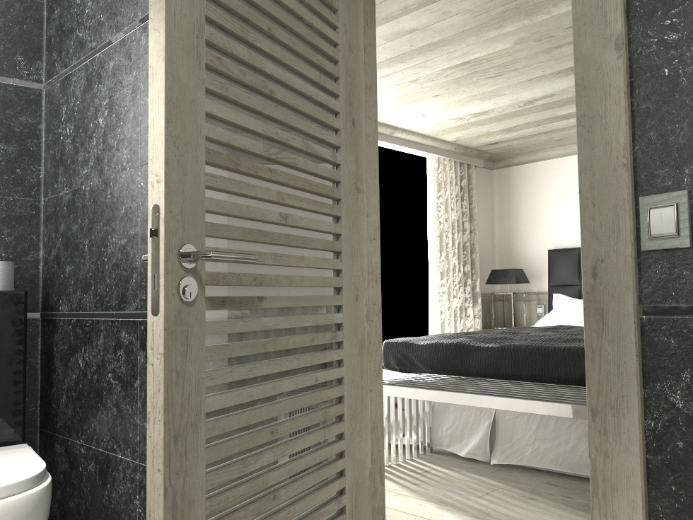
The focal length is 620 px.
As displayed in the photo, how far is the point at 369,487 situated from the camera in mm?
2429

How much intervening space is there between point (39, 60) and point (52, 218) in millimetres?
810

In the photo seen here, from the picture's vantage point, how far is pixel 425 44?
13.4ft

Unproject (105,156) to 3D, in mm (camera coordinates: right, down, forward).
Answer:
(-982, -429, 2733)

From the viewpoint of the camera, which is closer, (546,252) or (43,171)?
(43,171)

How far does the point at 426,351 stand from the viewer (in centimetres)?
450

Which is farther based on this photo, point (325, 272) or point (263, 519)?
point (325, 272)

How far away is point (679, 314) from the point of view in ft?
4.27

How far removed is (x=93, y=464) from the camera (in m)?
2.72

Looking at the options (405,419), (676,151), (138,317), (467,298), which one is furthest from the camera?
(467,298)

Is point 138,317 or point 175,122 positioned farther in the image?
point 138,317

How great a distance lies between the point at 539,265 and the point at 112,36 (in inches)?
216

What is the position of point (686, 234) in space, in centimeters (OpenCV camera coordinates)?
(75, -6, 128)

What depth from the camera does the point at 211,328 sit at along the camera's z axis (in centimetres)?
170

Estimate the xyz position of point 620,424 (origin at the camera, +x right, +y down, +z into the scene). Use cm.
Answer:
(66, 40, 141)

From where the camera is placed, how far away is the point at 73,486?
2.87 metres

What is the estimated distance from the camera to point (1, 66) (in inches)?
127

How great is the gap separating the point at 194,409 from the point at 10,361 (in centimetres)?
171

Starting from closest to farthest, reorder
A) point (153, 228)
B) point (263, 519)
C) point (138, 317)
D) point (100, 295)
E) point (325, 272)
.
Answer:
point (153, 228) → point (263, 519) → point (325, 272) → point (138, 317) → point (100, 295)

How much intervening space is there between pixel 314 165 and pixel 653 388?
1.32 m

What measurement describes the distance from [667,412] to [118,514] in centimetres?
209

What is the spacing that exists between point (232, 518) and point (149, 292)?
2.16 ft

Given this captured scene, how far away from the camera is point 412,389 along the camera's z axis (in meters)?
3.75
